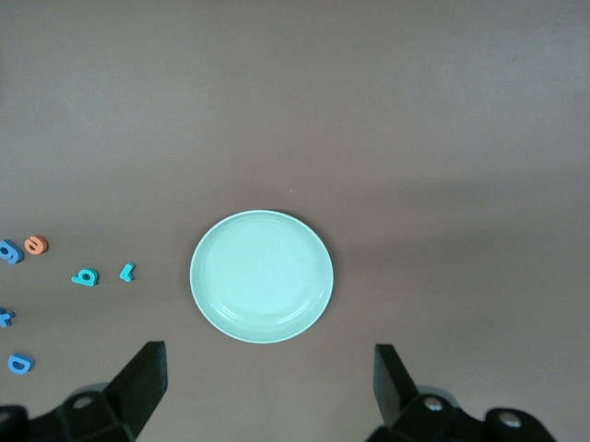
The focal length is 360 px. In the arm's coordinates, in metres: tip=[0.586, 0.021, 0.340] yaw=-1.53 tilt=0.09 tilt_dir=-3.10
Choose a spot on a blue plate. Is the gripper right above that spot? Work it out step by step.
Blue plate: at (261, 266)
Going straight down, the gripper lands at: (286, 216)
Offset right in the picture ≈ -0.038 m
Offset up in the picture ≈ -0.077 m
Picture right, in the arm's axes = (cos(yaw), sin(yaw)) = (cos(-1.53), sin(-1.53)) = (0.041, -0.999)
Picture up, in the arm's axes = (-sin(yaw), cos(yaw)) = (0.999, 0.041)
Move = offset right × picture right + offset up × picture up = -0.038 × (0.041, -0.999) + (-0.077) × (0.999, 0.041) = (-0.078, 0.035) m
New position = tip + move = (0.586, 0.021) + (-0.078, 0.035) = (0.508, 0.056) m
Length of the move = √((-0.078)² + 0.035²) = 0.085 m
Lined up (within 0.02 m)? 0.085 ≥ 0.02, so no
